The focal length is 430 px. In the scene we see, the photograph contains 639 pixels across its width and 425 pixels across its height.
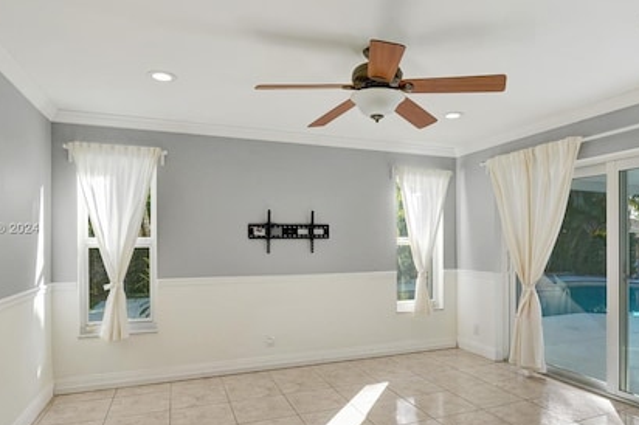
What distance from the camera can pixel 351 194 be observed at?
15.9ft

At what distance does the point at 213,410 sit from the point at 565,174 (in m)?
3.57

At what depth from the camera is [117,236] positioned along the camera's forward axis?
12.8ft

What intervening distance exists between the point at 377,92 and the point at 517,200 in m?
2.49

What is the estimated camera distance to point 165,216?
4191 mm

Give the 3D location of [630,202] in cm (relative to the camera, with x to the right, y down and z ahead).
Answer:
(256, -8, 347)

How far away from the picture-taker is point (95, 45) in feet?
8.65

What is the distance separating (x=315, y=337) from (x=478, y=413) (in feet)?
6.23

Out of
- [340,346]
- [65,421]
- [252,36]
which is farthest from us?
[340,346]

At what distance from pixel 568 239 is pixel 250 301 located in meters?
3.14

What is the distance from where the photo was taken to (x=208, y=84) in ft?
10.6

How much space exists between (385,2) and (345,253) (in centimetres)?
307

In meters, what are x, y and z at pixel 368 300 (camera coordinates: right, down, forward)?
(0.56, 1.00, 4.85)

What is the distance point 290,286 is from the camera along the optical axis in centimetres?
456

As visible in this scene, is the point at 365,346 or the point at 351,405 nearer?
the point at 351,405

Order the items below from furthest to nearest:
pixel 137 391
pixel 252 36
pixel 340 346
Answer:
pixel 340 346
pixel 137 391
pixel 252 36

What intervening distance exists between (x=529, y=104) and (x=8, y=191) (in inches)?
154

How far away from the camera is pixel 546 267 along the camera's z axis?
4131mm

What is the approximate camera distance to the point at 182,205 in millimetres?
4240

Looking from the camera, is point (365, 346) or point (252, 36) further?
point (365, 346)

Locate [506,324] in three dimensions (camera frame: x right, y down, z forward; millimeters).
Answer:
(2029, 1221, 4565)

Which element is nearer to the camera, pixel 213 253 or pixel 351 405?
pixel 351 405

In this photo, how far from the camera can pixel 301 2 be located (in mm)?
2124
